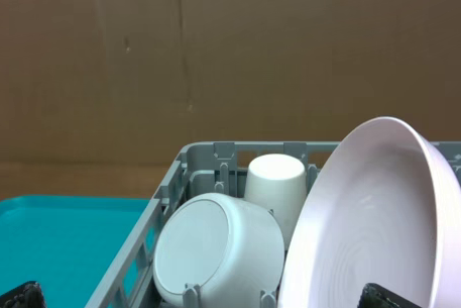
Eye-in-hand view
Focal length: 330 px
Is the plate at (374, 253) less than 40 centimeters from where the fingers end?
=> Yes.
